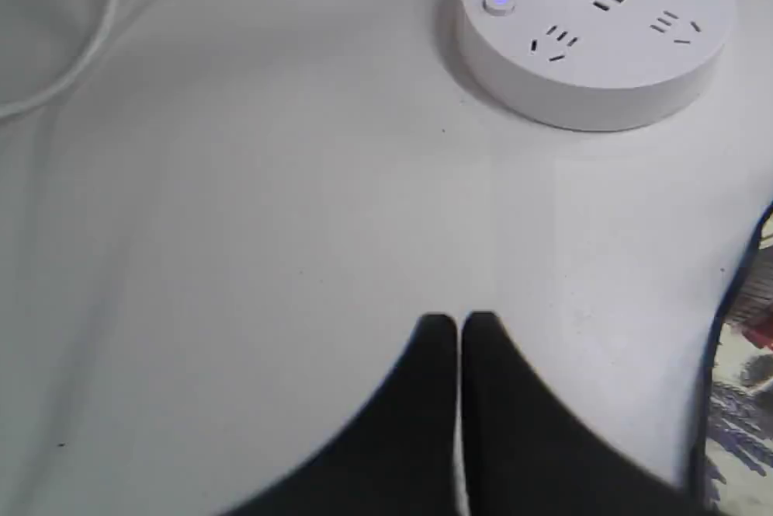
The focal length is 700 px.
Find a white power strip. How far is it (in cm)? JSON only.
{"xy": [595, 33], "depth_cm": 36.0}
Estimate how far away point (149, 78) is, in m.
0.38
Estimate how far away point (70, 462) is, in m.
0.27
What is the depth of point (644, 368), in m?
0.29
